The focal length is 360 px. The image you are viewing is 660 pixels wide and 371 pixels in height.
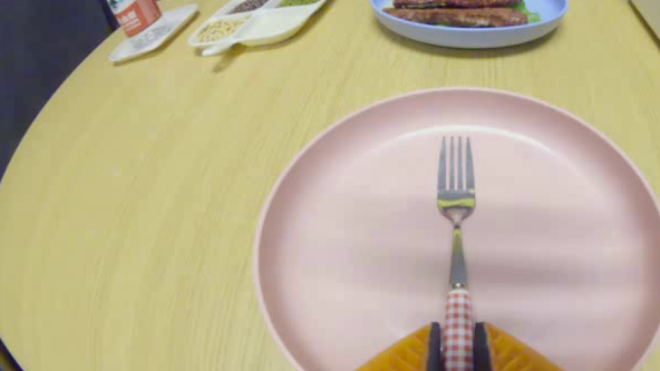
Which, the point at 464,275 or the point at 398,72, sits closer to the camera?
the point at 464,275

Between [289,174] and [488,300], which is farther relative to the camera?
[289,174]

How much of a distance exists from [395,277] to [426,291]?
0.016 meters

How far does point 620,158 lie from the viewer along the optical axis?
14.0 cm

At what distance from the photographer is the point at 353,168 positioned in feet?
0.658

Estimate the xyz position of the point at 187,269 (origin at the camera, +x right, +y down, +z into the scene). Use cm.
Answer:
(-8.9, 5.4, 19.6)

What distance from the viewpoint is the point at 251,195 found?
21.8 cm

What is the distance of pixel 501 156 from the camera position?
181mm

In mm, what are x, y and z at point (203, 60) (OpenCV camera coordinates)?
(-153, -148, 358)

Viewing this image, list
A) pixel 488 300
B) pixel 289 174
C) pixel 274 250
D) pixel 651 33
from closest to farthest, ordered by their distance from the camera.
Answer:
pixel 488 300, pixel 274 250, pixel 289 174, pixel 651 33

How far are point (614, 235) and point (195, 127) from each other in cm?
30.0

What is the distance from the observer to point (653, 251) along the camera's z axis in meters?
0.113

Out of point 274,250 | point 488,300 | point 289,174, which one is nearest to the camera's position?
point 488,300

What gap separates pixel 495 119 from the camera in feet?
0.628

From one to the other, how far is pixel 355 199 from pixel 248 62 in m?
0.222

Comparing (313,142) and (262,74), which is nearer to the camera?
(313,142)

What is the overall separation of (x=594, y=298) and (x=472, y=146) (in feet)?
0.382

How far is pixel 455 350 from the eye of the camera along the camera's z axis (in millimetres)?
119

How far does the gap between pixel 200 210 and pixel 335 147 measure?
0.100 meters

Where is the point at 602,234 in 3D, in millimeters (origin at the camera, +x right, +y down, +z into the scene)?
(128, 30, 135)

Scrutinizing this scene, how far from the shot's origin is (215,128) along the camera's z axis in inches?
10.60

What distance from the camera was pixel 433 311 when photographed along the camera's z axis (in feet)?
0.462

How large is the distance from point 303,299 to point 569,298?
0.389 feet
